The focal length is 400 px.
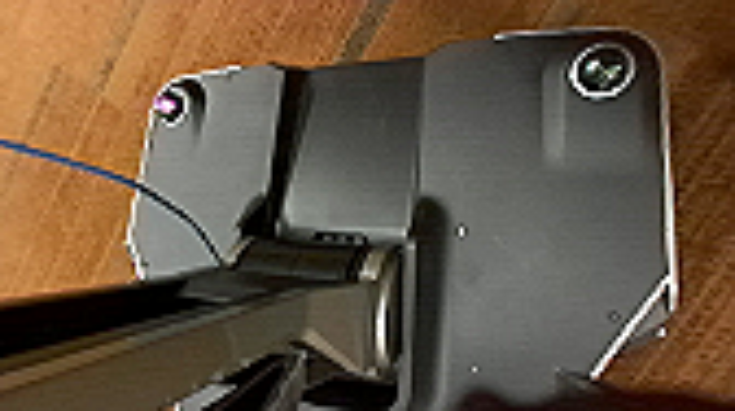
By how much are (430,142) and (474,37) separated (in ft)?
1.207

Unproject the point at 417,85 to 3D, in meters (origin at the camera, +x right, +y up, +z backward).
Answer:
(0.061, 0.143, -0.468)

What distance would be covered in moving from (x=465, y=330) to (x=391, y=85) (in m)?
0.294

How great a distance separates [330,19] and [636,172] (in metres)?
0.637

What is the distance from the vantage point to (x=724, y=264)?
552mm

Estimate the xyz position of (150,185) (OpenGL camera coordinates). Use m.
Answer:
(-0.309, 0.028, -0.567)

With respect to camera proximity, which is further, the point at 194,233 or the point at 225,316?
the point at 194,233

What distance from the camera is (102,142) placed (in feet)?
3.278

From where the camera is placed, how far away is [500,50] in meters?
0.423

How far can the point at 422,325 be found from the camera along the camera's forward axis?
0.391 metres

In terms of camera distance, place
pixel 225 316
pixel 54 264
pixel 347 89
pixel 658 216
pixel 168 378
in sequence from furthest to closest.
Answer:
pixel 54 264 → pixel 347 89 → pixel 658 216 → pixel 225 316 → pixel 168 378

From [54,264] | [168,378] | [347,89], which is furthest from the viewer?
[54,264]

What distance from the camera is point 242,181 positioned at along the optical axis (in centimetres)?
51.3

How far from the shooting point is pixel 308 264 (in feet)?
1.139

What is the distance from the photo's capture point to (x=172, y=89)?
56.3 cm

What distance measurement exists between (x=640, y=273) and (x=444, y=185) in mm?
194

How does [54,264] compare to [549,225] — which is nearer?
[549,225]

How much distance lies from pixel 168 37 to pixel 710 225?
112.6 centimetres

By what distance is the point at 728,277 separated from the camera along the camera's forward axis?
1.802 ft

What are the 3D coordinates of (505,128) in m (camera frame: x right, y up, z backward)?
(0.143, 0.079, -0.409)

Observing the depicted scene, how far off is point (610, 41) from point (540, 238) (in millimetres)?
205

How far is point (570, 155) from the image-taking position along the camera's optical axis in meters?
0.387
